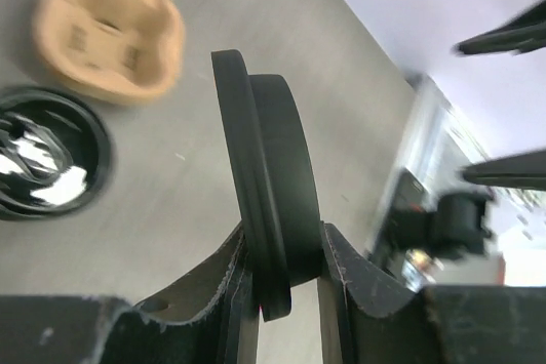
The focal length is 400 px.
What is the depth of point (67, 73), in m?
0.290
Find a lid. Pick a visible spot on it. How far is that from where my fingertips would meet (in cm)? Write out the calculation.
Where the fingertips would meet: pixel (287, 224), depth ≈ 14.9 cm
Lid: pixel (39, 145), depth ≈ 27.3 cm
Forward = object depth − fingertip depth = 27.3 − 14.9 = 12.4 cm
Right of the fingertips ≈ -17.2 cm
Down from the fingertips ≈ -3.9 cm
Total distance = √(forward² + right² + down²) = √(12.4² + (-17.2)² + (-3.9)²) = 21.6 cm
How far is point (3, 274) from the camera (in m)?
0.302
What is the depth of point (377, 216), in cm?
59.3
